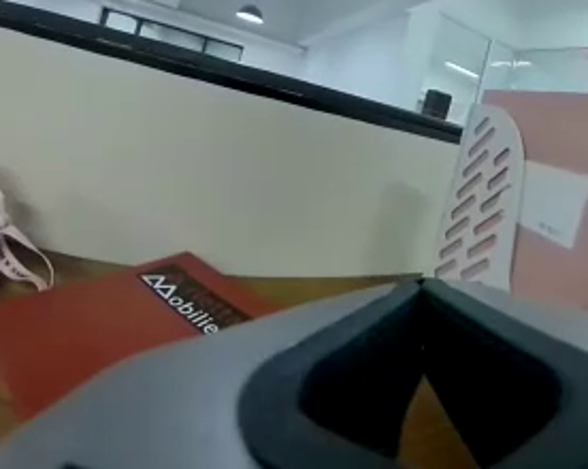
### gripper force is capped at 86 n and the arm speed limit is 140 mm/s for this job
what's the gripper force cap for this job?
the gripper force is capped at 86 n.

### So how far is the spot at (478, 195) from the surface at (192, 107)? Reply in plain English.
From the spot at (478, 195) to the surface at (192, 107) it is 13.8 inches.

### Could you tell me how far apart the surface at (488, 180) and the surface at (418, 192) really are? Reply in plain English.
A straight line from the surface at (488, 180) to the surface at (418, 192) would be 10.4 inches long.

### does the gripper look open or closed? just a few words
looks open, with a gap showing

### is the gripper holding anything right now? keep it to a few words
no, nothing that i can see

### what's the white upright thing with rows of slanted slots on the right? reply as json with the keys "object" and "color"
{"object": "slotted upright panel", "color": "white"}

### How much further away from here is the surface at (337, 75) than the surface at (235, 312)? Reply in plain English.
The depth of the surface at (337, 75) minus the depth of the surface at (235, 312) comes out to 156.3 inches.

### How far does the camera sit from the surface at (418, 192)? Reply in plain English.
Seen from the camera, the surface at (418, 192) lies at a depth of 21.0 inches.

